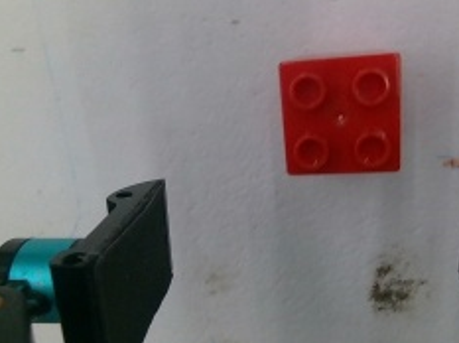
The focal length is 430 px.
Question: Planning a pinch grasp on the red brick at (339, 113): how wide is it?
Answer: About 3.1cm.

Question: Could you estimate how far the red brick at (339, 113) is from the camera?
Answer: About 11.2cm.

